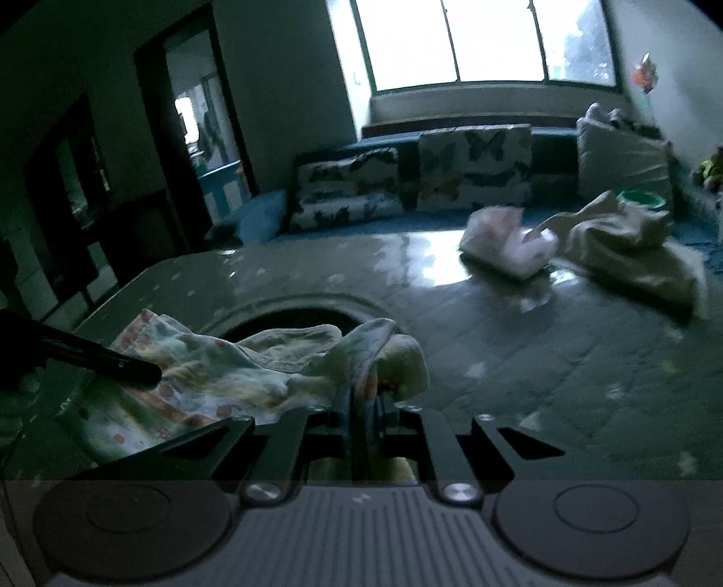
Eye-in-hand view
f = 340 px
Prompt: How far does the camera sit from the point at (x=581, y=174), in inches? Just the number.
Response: 53.1

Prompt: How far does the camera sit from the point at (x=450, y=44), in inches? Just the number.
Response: 74.0

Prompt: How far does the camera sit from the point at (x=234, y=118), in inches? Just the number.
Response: 74.2

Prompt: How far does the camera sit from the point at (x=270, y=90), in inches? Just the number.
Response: 68.1

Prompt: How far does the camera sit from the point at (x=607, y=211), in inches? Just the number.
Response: 15.3

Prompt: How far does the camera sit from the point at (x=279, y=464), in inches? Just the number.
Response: 2.5

